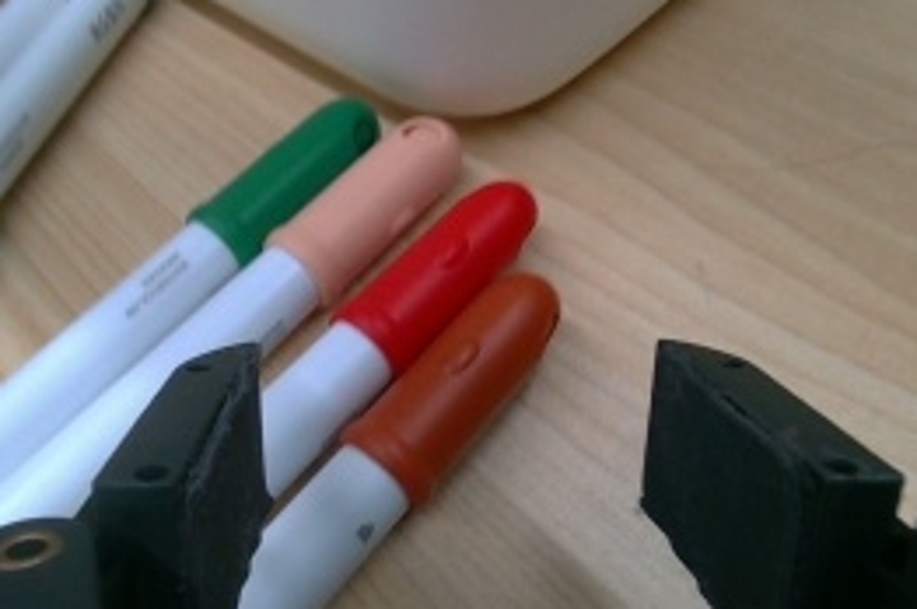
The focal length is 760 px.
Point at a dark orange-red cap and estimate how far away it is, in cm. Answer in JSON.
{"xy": [414, 432], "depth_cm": 12.0}
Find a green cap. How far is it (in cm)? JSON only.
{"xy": [285, 176], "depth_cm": 15.1}
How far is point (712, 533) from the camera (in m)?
0.08
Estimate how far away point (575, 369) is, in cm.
14.2
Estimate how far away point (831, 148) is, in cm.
16.8
